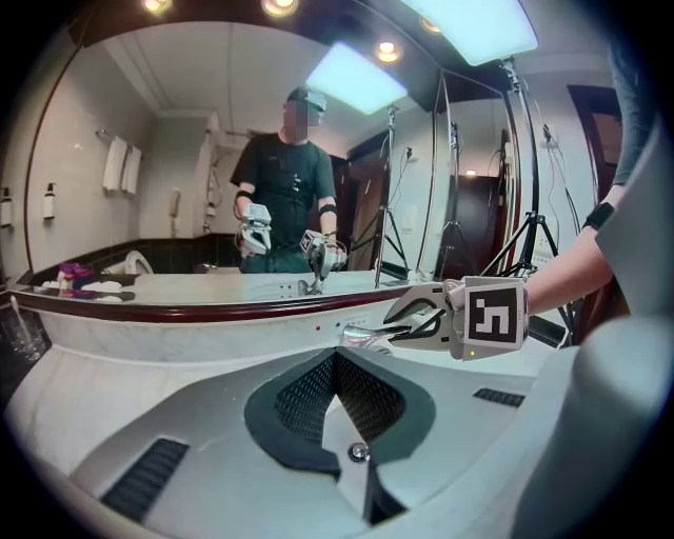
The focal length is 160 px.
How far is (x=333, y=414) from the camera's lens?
0.206 metres

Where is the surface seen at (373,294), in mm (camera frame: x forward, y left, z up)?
(410, -102, -72)

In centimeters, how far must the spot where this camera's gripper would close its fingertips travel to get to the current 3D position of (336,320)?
27.0

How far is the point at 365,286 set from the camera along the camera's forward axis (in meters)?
0.833

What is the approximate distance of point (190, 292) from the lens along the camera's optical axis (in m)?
0.506

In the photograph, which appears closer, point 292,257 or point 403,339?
point 403,339

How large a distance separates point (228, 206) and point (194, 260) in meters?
0.790

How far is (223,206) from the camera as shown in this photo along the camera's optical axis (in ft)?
5.422

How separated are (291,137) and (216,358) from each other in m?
0.974

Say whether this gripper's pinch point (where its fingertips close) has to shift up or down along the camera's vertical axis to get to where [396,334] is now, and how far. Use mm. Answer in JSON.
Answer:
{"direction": "down", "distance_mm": 55}

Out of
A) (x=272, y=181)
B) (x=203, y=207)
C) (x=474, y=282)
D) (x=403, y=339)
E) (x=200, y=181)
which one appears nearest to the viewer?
(x=474, y=282)

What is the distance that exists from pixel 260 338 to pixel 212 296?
393 millimetres

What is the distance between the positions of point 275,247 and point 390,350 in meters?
0.726

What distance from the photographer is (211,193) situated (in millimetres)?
1518

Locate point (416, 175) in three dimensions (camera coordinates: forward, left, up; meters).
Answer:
(0.895, -0.538, 0.608)

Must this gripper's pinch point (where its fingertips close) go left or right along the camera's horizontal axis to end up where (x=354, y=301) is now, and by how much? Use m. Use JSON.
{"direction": "right", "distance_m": 0.039}

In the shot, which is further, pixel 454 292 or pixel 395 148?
pixel 395 148

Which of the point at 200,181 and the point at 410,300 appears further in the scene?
the point at 200,181

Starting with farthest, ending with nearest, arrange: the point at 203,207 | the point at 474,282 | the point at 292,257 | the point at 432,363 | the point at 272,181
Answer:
the point at 203,207, the point at 292,257, the point at 272,181, the point at 432,363, the point at 474,282

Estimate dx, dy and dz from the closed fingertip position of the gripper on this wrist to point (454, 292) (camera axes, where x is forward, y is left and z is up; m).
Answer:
(0.049, -0.132, 0.024)

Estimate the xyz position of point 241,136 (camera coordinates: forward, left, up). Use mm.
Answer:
(1427, 1126, 1586)

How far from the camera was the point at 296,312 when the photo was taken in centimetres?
30.3

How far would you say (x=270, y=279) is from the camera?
772 millimetres

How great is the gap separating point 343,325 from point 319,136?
2153 millimetres

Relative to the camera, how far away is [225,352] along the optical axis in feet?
0.835

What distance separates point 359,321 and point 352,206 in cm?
169.8

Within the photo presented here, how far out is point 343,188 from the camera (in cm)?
174.7
